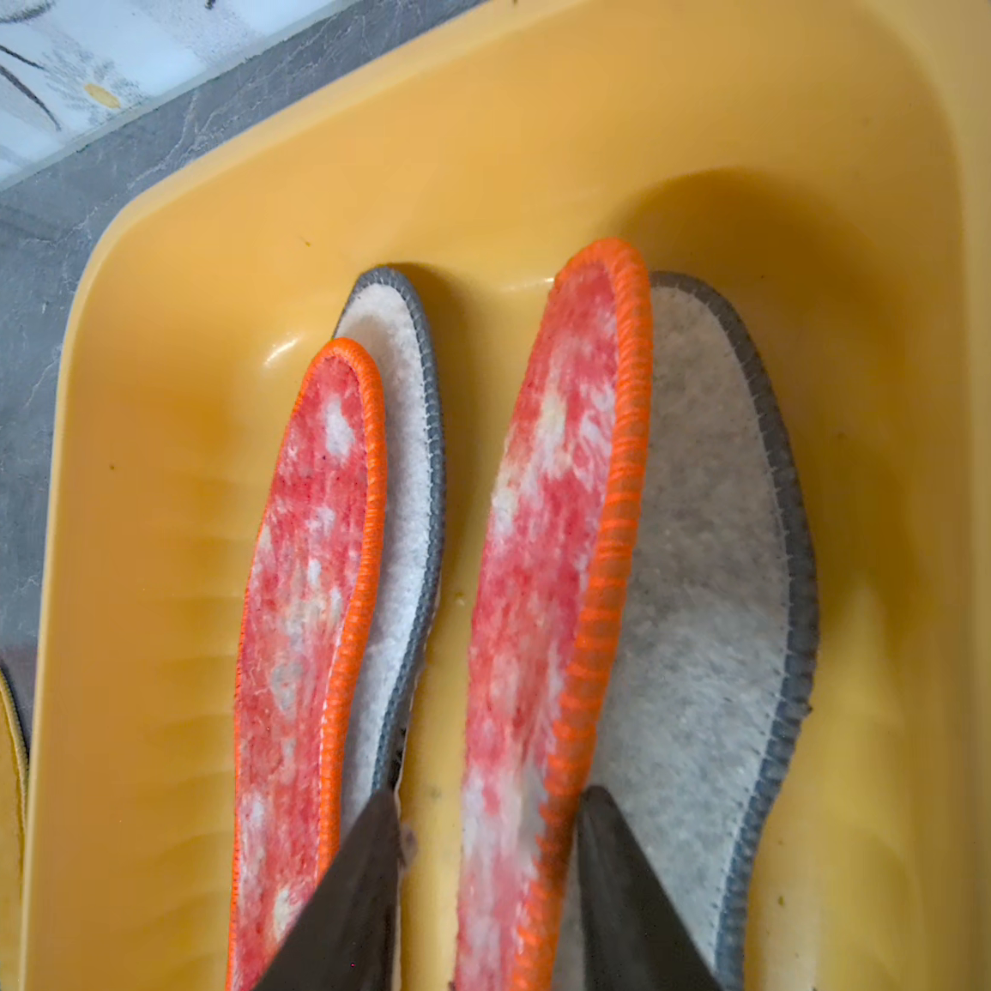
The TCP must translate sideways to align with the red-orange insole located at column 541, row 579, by 1.1 centimetres to the right.
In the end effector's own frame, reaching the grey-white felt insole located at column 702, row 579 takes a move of 4.9 centimetres to the right, 1.6 centimetres up and 4.6 centimetres forward.
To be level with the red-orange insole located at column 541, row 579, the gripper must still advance 2.3 centimetres.
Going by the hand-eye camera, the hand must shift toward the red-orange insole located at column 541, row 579 up.
